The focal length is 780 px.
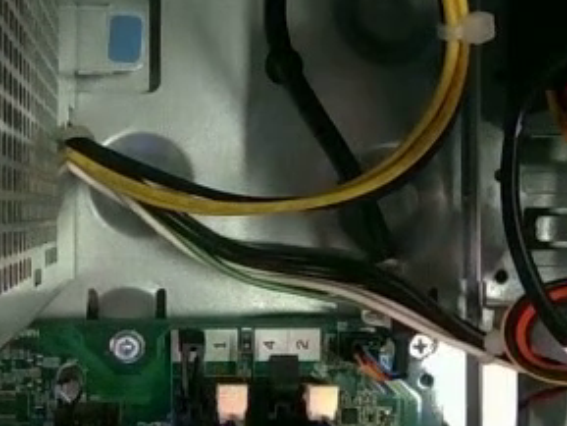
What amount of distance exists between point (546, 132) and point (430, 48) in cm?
3.7

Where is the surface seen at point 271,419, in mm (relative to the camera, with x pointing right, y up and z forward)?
(-3, -49, 186)

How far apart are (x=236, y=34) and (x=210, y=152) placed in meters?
0.03

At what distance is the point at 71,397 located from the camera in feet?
0.60

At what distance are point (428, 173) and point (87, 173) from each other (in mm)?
90

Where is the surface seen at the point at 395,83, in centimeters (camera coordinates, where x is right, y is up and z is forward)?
(2.9, 3.4, 21.0)

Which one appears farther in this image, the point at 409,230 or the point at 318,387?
the point at 409,230

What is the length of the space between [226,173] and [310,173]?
0.02 m

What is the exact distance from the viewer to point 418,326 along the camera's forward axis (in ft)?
0.62

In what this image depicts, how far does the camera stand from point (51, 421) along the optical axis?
0.602 ft

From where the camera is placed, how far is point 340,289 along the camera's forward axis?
19.1cm

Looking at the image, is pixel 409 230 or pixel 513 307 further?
pixel 409 230

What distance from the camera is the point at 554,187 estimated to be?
21.2cm

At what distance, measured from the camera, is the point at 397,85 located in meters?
0.21

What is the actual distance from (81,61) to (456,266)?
111mm

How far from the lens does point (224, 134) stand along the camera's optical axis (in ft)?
0.66

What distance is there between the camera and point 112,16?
19.6 centimetres

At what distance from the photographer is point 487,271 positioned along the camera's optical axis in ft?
0.69

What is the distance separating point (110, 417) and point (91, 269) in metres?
0.04

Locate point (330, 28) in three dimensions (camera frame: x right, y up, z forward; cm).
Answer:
(1.2, 4.9, 20.7)
